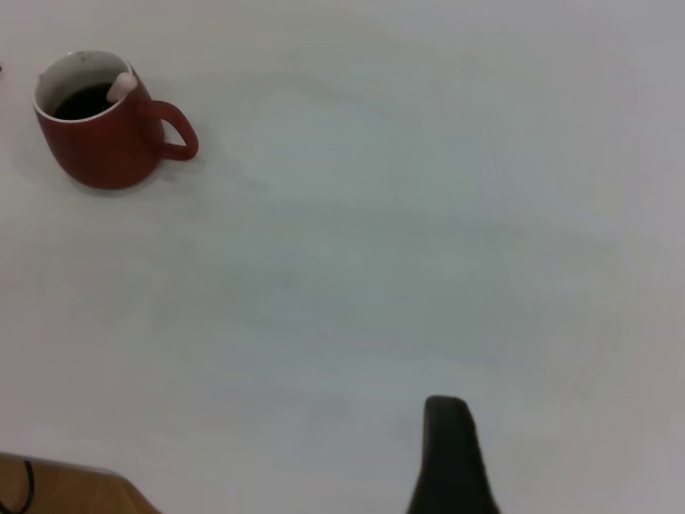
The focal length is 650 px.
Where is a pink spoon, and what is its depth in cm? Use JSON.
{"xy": [125, 85], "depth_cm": 52.3}
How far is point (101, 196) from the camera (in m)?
0.587
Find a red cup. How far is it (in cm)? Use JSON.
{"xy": [102, 144], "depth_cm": 53.9}
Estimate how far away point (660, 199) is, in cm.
57.9
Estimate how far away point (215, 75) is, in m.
0.658
